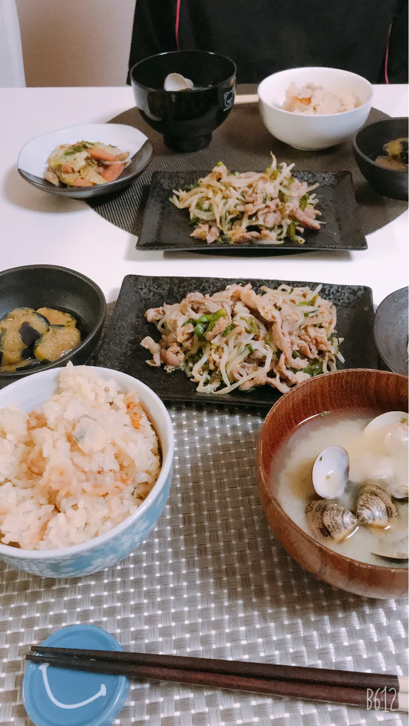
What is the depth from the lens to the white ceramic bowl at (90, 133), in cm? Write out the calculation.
Edges: (18, 172), (152, 145)
Physical size across the view ≈ 15.5 cm
Size in pixels = sqrt((152 - 18)^2 + (172 - 145)^2) = 137 px
Focal length ≈ 520 px
Distance from the camera = focal length * physical size / size in pixels = 520 * 15.5 / 137 = 58.8 cm
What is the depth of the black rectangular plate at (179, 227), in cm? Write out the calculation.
Edges: (143, 215), (358, 214)
Physical size across the view ≈ 22.1 cm
Size in pixels = sqrt((358 - 143)^2 + (215 - 214)^2) = 215 px
Distance from the camera = focal length * physical size / size in pixels = 520 * 22.1 / 215 = 53.5 cm
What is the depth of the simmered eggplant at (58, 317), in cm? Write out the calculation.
Edges: (37, 312), (76, 321)
Physical size across the view ≈ 3.2 cm
Size in pixels = sqrt((76 - 37)^2 + (321 - 312)^2) = 40 px
Distance from the camera = focal length * physical size / size in pixels = 520 * 3.2 / 40 = 41.6 cm
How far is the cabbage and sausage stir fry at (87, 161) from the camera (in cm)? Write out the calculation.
Edges: (47, 163), (130, 163)
Physical size across the view ≈ 9.1 cm
Size in pixels = 130 - 47 = 83 px
Distance from the camera = focal length * physical size / size in pixels = 520 * 9.1 / 83 = 57.0 cm
